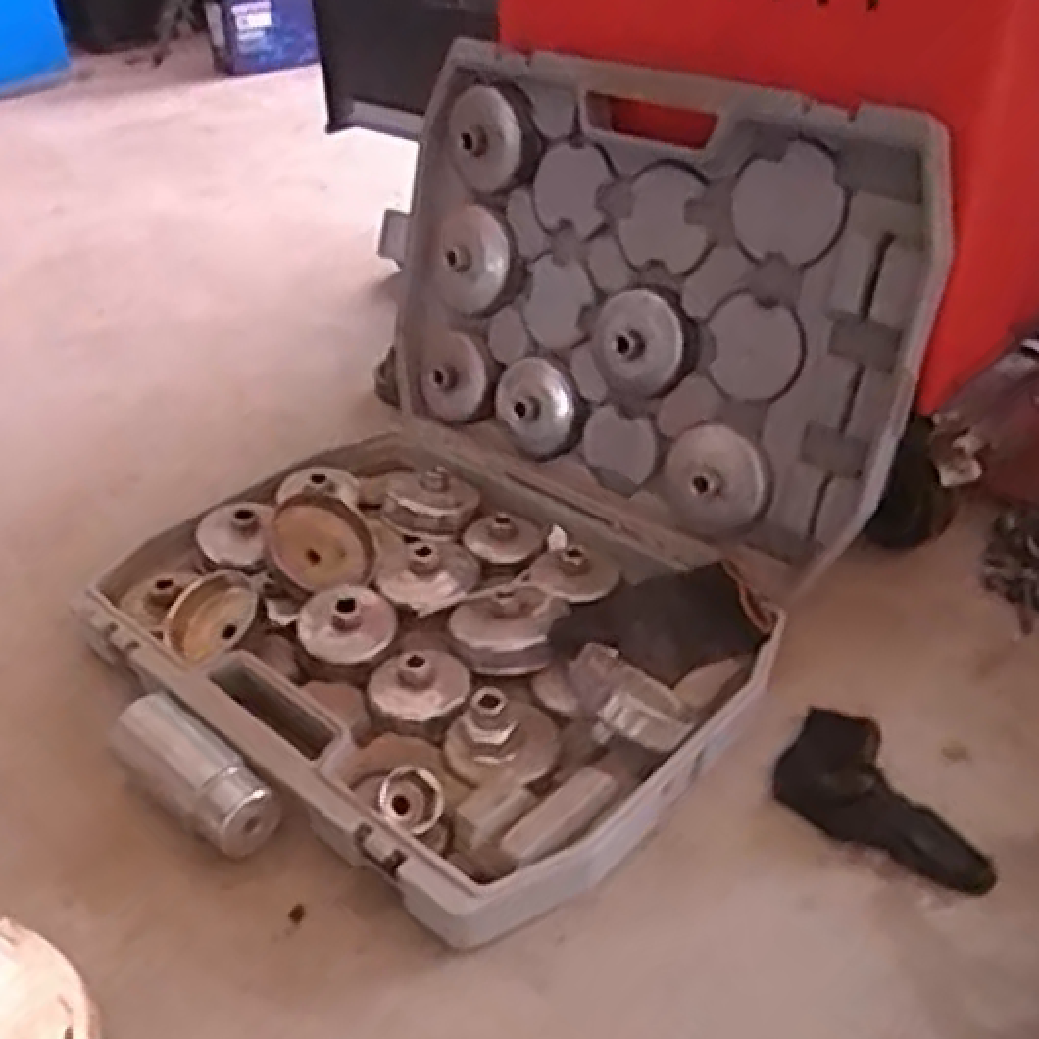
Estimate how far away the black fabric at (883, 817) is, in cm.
73.0
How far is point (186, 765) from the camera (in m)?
0.72
